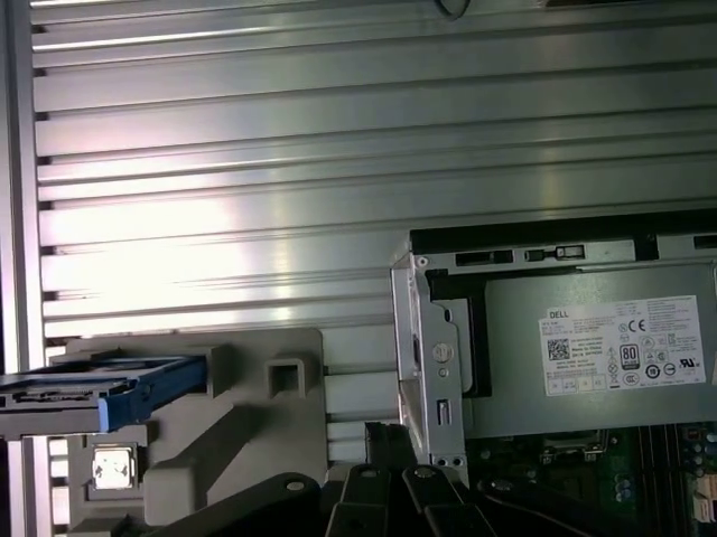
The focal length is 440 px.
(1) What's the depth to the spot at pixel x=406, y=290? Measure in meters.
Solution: about 0.363 meters
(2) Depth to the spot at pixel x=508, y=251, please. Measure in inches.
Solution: about 8.1 inches
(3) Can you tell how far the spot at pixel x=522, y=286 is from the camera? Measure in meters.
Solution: about 0.214 meters
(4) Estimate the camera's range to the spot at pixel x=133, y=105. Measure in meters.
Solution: about 0.387 meters
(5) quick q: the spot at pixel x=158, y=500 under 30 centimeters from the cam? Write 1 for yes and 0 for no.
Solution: 1
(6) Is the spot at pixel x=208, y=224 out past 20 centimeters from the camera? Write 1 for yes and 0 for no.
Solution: 1
